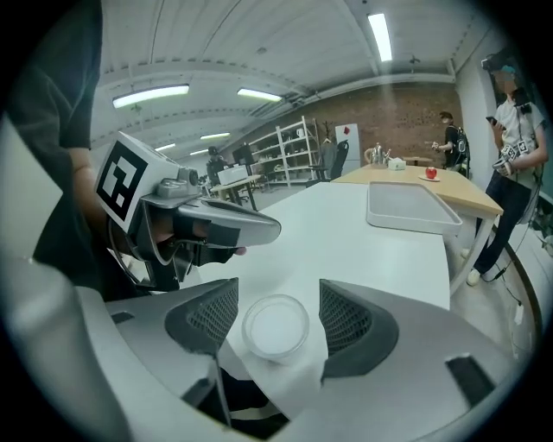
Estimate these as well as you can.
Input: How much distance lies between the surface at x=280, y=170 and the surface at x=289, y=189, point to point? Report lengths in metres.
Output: 0.844
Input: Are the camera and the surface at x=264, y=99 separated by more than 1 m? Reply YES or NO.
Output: YES
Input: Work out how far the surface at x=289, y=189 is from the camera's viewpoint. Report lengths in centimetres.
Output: 397.5
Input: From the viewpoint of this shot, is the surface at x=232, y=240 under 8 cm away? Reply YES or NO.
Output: NO
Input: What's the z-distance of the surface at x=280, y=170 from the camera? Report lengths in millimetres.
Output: 4290
